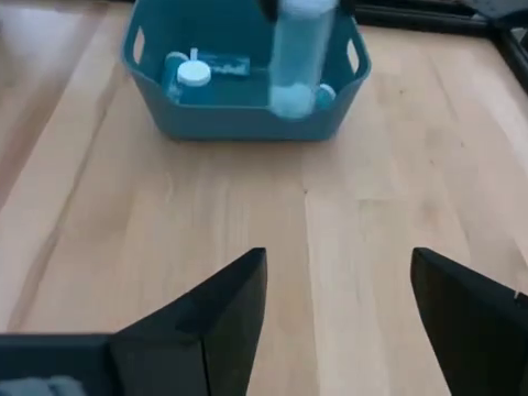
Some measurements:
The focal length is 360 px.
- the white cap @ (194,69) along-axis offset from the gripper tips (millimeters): 220
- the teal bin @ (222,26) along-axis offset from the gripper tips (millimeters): 313
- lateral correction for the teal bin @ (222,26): left
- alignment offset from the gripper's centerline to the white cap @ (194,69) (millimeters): 103 to the left / 53 up
